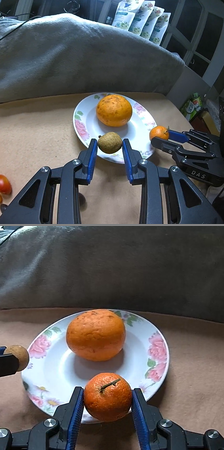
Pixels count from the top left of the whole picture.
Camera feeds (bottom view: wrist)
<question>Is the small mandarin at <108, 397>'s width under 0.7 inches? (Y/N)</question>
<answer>N</answer>
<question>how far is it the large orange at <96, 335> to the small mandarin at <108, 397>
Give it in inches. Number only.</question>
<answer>3.3</answer>
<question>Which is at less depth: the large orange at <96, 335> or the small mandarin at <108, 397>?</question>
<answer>small mandarin</answer>
